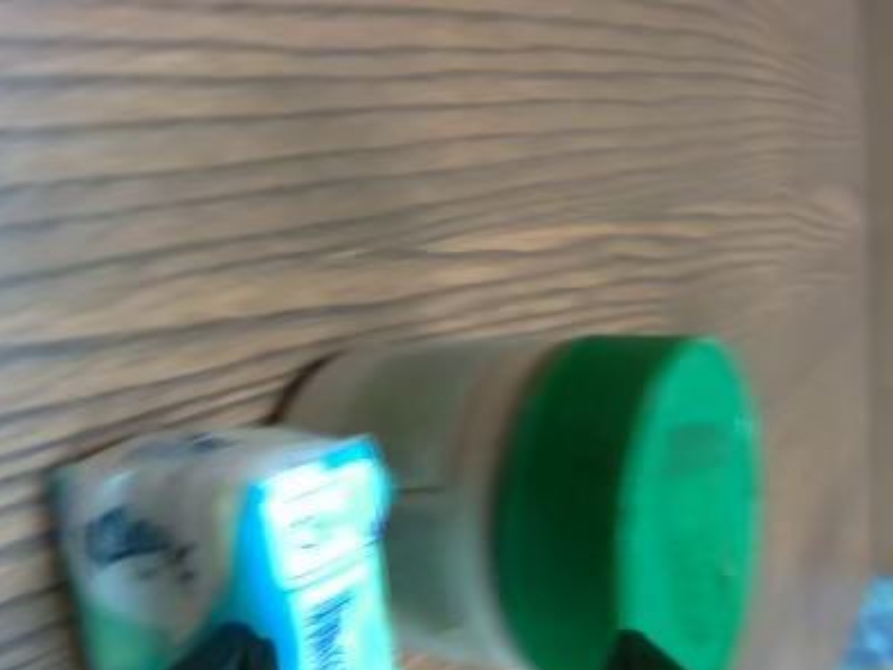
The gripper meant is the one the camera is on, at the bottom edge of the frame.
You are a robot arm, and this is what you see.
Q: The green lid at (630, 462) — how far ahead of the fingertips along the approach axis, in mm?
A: 22 mm
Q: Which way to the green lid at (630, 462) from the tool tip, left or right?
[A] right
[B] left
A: [A] right
